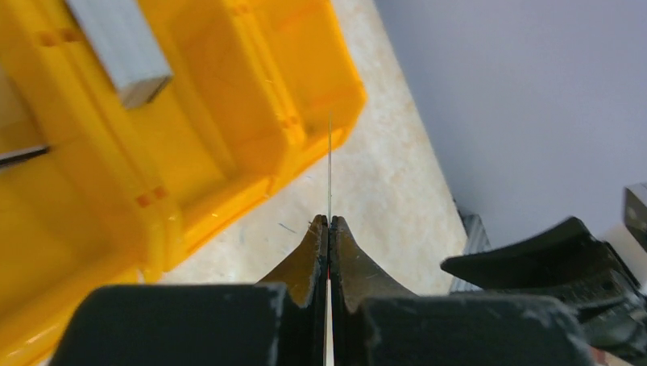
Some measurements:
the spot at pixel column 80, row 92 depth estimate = 17 cm
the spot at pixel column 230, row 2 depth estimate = 24 cm
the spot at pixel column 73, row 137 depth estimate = 18 cm
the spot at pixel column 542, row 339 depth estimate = 3 cm
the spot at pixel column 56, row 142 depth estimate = 20 cm
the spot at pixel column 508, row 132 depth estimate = 64 cm
